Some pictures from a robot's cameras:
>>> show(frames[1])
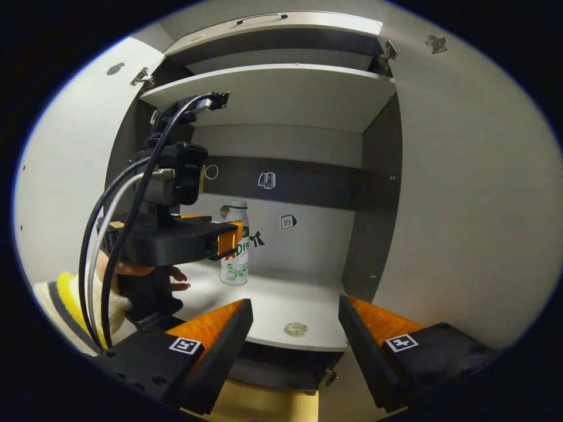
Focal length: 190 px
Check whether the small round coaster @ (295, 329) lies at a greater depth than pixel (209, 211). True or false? false
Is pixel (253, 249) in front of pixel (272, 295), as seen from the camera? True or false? false
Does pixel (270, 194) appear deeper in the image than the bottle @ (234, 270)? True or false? true
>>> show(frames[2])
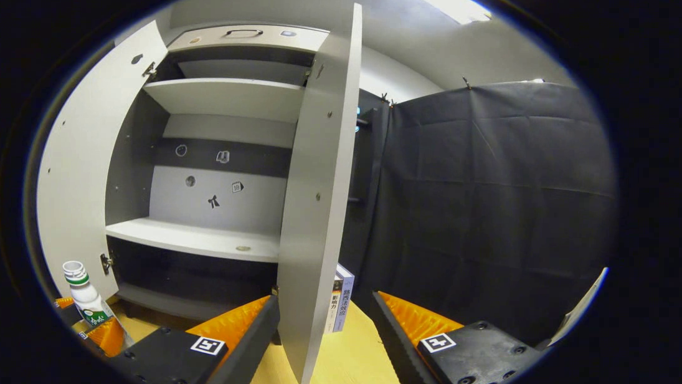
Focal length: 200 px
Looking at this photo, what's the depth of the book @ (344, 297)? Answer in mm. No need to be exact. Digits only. 551
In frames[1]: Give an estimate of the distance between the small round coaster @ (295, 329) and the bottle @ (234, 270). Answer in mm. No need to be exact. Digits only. 175
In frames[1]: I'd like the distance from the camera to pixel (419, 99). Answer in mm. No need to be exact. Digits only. 111
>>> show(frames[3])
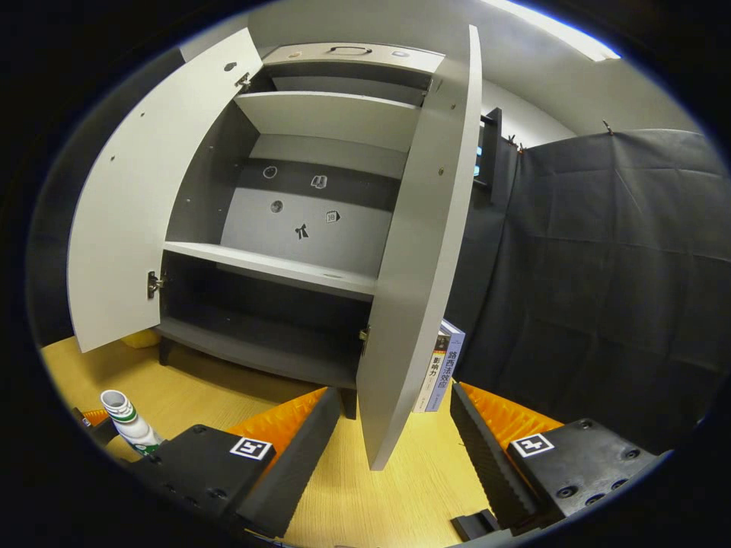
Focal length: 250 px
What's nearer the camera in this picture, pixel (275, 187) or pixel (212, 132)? pixel (212, 132)
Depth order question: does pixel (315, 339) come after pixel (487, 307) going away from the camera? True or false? false
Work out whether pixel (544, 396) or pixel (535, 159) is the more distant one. pixel (535, 159)
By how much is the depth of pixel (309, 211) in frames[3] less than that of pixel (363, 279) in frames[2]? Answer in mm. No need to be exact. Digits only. 642
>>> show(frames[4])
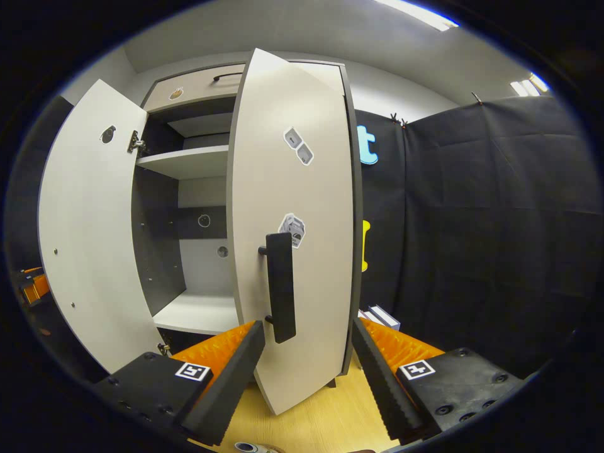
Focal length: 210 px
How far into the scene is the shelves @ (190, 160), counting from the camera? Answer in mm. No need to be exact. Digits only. 403
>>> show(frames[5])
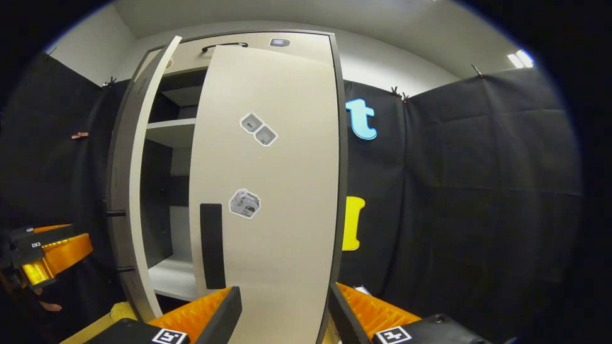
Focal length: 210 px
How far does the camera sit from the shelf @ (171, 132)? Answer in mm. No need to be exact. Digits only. 419
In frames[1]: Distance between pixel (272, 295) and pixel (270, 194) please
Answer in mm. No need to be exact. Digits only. 258
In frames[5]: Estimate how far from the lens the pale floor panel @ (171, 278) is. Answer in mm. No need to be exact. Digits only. 364
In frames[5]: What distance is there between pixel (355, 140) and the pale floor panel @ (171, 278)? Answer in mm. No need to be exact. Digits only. 1085
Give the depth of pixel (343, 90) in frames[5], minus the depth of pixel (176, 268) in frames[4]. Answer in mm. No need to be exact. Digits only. -138
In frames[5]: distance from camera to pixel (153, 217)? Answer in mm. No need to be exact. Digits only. 455
